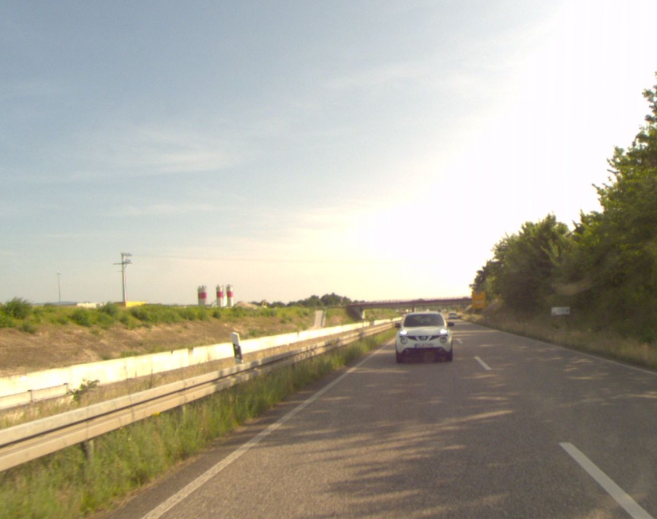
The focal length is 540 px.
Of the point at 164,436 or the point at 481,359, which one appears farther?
the point at 481,359

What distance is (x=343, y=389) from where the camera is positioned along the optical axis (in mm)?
11828

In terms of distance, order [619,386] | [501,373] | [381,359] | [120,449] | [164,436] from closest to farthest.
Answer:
[120,449] → [164,436] → [619,386] → [501,373] → [381,359]

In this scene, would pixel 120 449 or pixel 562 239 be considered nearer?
pixel 120 449

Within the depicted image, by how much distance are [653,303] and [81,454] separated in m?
24.1

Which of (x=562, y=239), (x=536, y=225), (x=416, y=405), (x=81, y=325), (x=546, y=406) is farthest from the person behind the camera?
(x=81, y=325)

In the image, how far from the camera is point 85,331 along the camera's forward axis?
76.7m

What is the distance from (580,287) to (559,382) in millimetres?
24566

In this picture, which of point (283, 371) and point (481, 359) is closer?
point (283, 371)

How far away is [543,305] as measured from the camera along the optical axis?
45.9 meters

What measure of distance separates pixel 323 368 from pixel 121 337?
72.0 metres

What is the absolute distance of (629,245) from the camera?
72.8ft

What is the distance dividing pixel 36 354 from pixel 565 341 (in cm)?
5733

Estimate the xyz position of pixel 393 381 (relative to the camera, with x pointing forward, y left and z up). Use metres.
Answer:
(12.82, -1.66, -2.96)

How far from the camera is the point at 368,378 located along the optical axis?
13.7 metres

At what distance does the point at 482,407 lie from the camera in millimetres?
8963

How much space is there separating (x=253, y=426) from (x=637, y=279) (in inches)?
872

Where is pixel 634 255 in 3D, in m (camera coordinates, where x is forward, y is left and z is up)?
(23.64, -14.70, 0.26)

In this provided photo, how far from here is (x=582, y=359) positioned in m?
16.3

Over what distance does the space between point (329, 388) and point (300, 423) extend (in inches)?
146

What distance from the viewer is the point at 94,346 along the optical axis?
71.9 metres

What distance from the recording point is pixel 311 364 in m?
14.3

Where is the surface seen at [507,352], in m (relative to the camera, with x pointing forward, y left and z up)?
(20.09, -7.14, -3.62)
